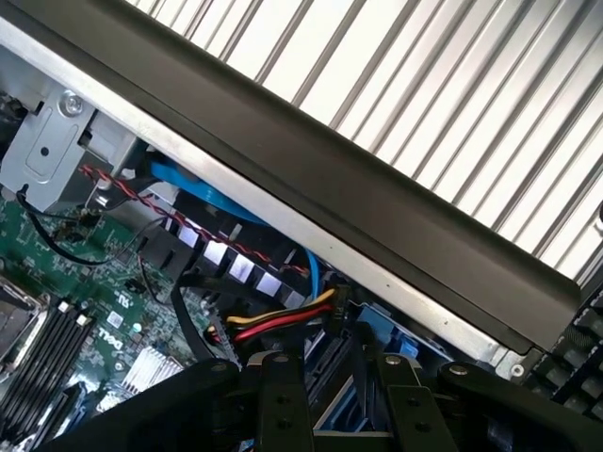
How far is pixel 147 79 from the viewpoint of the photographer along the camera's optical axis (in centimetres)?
16.3

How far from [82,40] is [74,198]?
0.431ft

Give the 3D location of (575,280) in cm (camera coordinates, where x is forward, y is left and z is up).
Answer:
(30.9, -23.1, -4.2)

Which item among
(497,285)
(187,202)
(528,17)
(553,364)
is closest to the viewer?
(497,285)

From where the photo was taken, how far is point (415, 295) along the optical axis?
153 mm

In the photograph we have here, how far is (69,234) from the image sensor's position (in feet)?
1.079

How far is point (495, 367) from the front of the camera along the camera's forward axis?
0.495 ft

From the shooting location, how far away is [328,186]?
0.155 metres

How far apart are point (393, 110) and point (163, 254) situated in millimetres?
225

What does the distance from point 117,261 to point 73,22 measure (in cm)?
21.8

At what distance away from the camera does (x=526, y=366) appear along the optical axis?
14.9cm

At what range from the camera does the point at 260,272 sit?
23.5cm

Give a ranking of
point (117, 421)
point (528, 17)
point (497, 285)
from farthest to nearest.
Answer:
point (528, 17), point (497, 285), point (117, 421)

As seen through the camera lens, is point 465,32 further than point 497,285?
Yes

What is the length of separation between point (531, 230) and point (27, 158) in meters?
0.393

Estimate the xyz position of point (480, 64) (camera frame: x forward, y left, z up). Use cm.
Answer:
(31.3, -15.3, 14.1)

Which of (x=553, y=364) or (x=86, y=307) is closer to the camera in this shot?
(x=553, y=364)

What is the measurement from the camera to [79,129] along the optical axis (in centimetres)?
24.5

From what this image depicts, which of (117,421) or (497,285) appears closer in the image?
(117,421)

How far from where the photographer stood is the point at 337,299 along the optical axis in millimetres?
158

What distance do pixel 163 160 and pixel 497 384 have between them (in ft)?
0.565

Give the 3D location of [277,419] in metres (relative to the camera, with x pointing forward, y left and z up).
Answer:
(0.076, 0.005, -0.039)

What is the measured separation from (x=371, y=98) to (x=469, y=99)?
0.083 m
